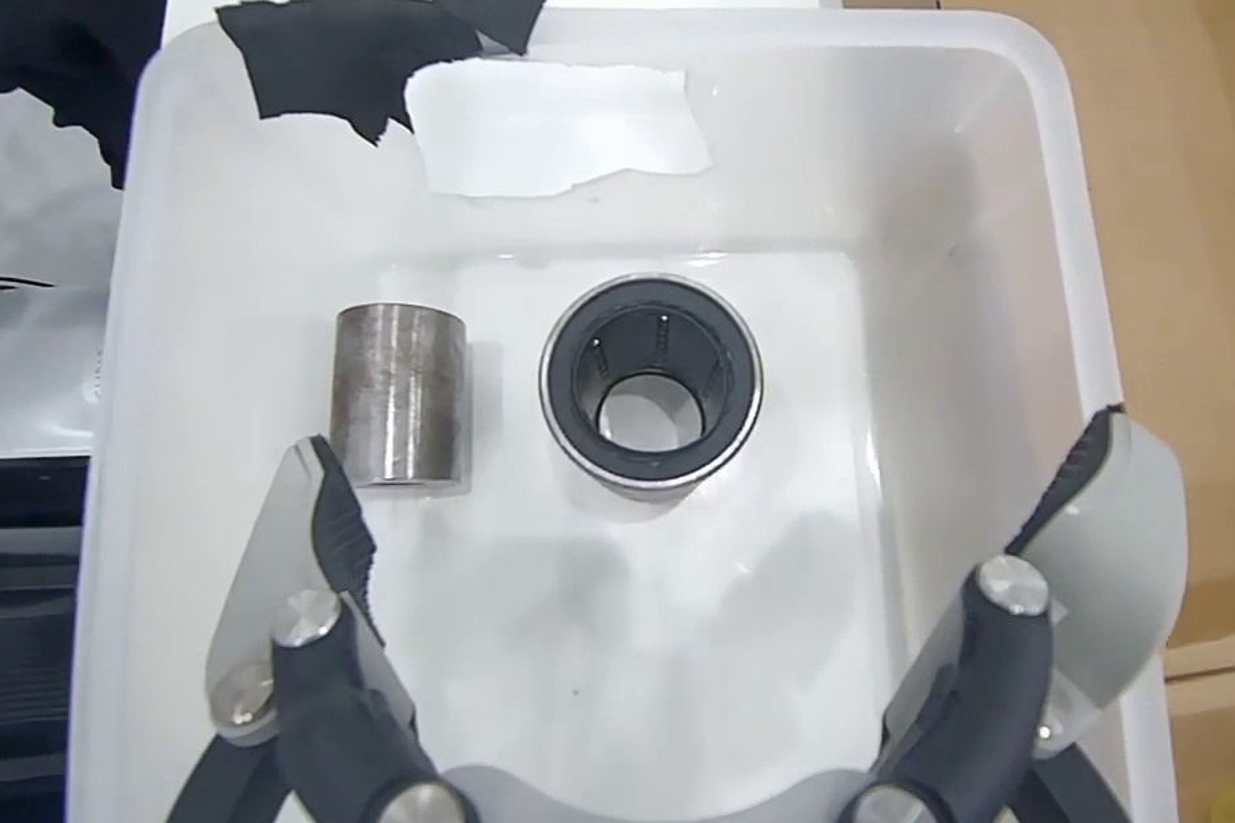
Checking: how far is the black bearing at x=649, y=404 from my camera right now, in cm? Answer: 21.5 centimetres.
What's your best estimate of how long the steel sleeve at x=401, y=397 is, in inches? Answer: 2.1 inches.
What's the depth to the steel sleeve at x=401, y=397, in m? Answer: 0.178 metres.
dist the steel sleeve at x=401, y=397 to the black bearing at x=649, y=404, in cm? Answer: 7.7 centimetres.
